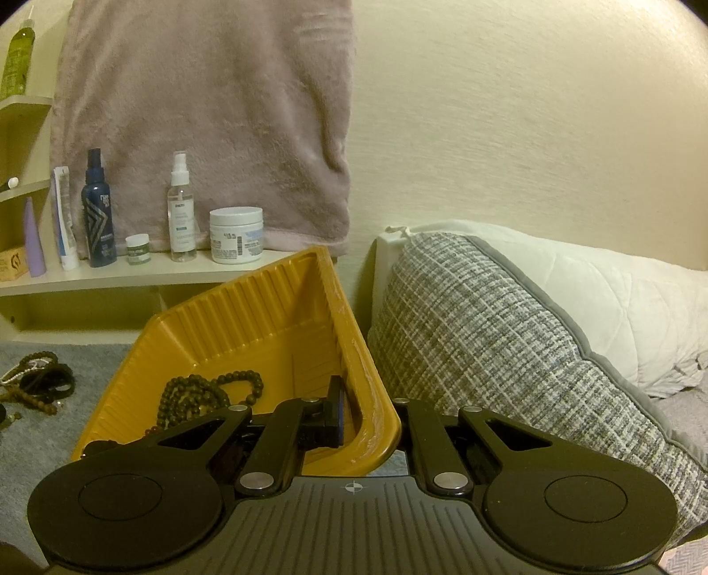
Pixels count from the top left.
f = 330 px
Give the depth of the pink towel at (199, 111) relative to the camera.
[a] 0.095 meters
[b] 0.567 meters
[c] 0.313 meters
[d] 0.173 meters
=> c
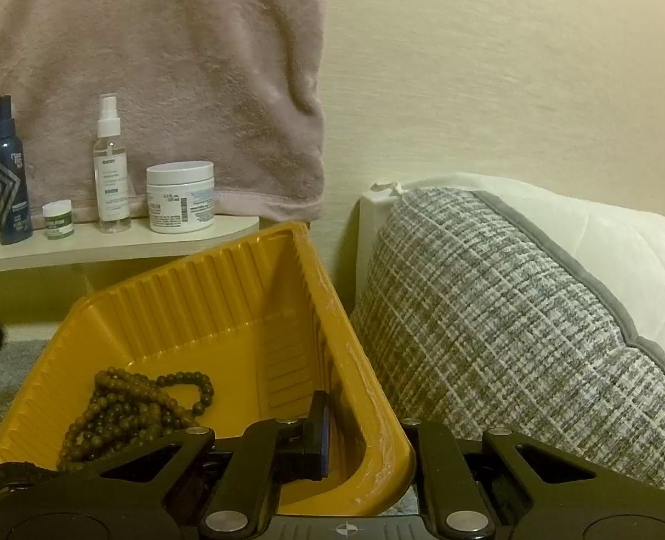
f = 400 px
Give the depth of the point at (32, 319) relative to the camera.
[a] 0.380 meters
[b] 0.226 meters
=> a
